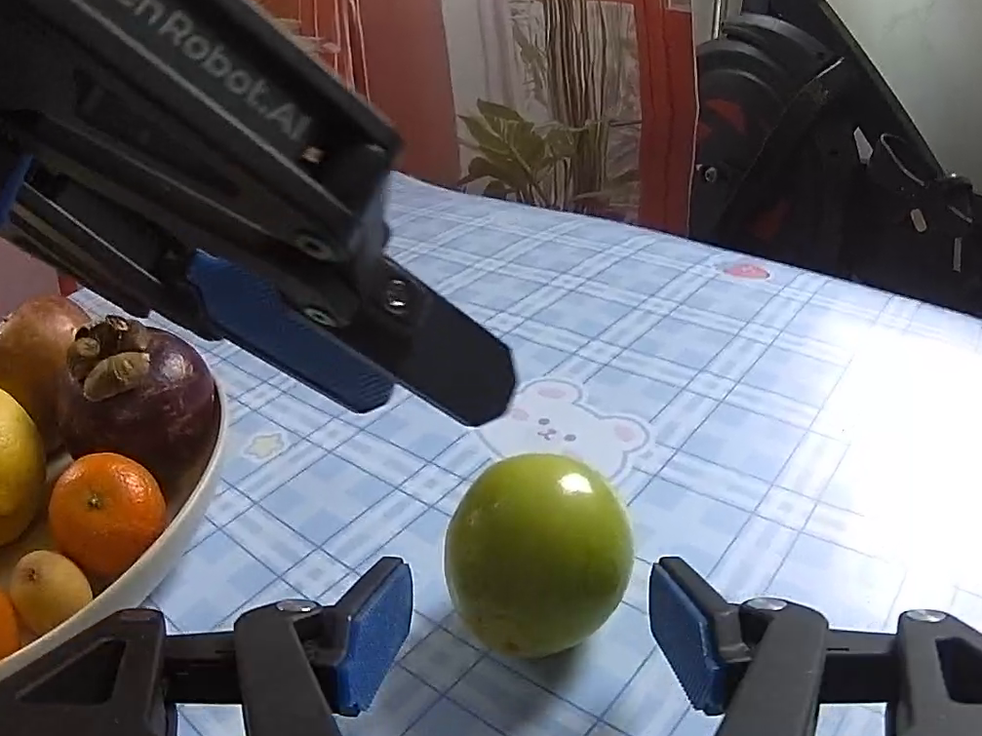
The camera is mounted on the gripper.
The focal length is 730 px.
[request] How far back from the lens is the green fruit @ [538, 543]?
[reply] Around 14.6 centimetres.
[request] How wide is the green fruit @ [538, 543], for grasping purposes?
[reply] Around 4.2 centimetres.
